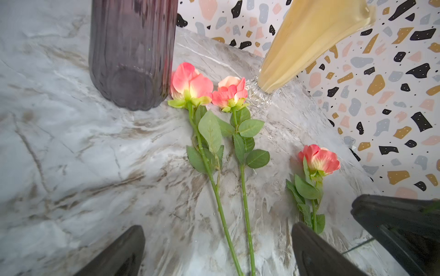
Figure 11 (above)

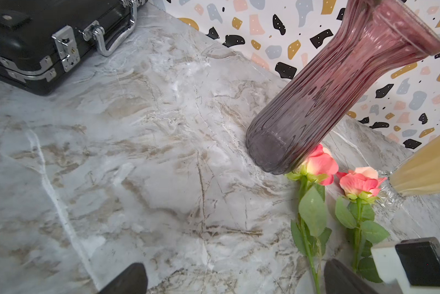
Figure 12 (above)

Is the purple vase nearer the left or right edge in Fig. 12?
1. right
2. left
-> 1. right
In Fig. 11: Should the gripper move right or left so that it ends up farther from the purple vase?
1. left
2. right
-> 2. right
